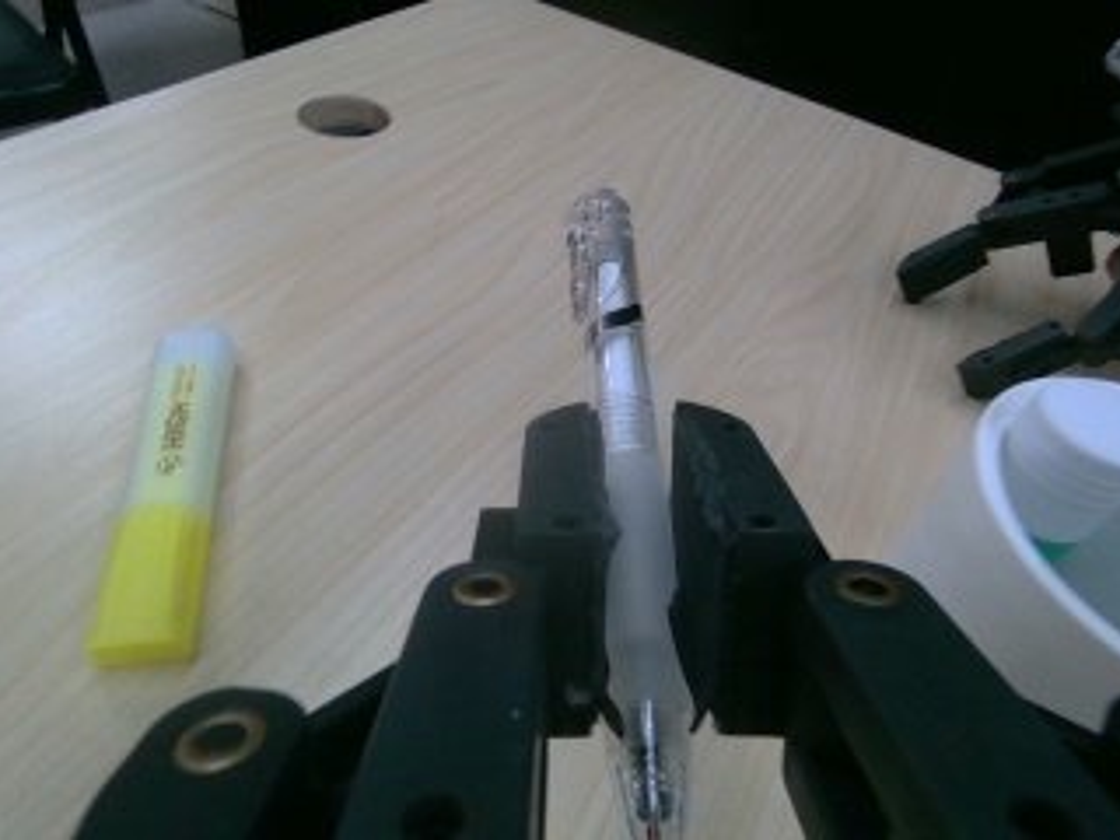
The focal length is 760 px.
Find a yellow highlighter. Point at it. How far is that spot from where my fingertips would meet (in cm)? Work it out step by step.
Where the fingertips would meet: at (629, 463), depth ≈ 11.2 cm
Yellow highlighter: at (145, 631), depth ≈ 18.7 cm
Forward = object depth - fingertip depth = 18.7 - 11.2 = 7.5 cm
Right of the fingertips ≈ -11.3 cm
Down from the fingertips ≈ 4.6 cm
Distance = √(forward² + right² + down²) = √(7.5² + (-11.3)² + 4.6²) = 14.3 cm
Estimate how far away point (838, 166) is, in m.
0.455
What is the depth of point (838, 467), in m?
0.279
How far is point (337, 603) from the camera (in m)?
0.213
